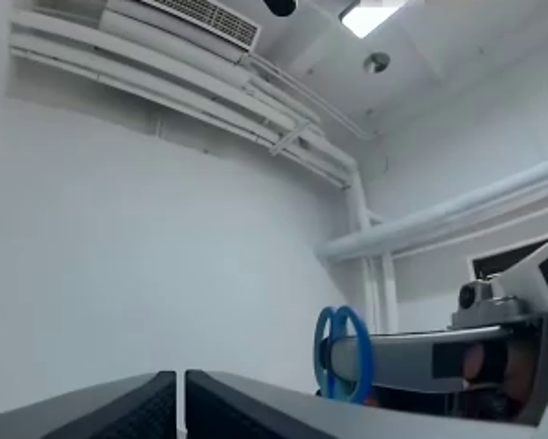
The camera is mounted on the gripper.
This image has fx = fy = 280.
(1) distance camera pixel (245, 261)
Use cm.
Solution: About 201.2 cm
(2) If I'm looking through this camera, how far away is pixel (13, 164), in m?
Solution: About 1.093 m
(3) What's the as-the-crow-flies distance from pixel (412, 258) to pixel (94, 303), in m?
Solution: About 2.469 m
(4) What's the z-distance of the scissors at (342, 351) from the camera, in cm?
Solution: About 18.0 cm
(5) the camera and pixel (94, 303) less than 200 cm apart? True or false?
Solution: True
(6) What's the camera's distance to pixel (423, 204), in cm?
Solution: About 240.1 cm
